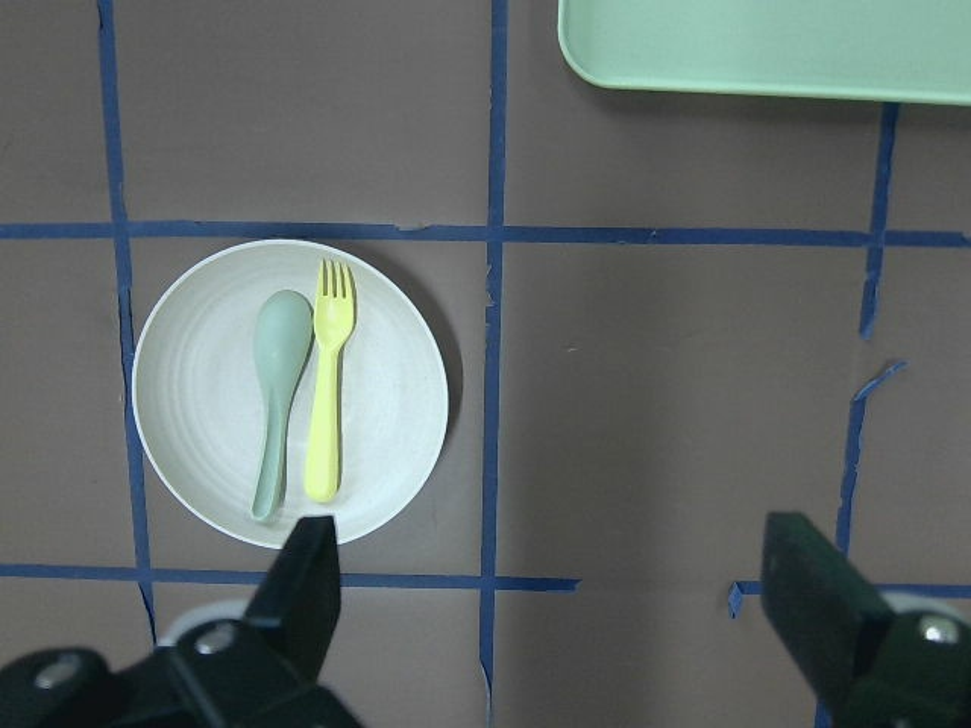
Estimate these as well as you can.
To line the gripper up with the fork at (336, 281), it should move 119 mm to the left and 29 mm up.
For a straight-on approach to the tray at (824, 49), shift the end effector 177 mm to the right and 167 mm up.
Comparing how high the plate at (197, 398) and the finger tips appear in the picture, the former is higher.
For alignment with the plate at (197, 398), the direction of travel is left.
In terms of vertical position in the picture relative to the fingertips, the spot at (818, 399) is further up.
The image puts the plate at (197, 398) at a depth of 466 mm.
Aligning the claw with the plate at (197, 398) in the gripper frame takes 215 mm to the left and 49 mm down.
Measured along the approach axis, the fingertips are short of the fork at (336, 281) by 293 mm.
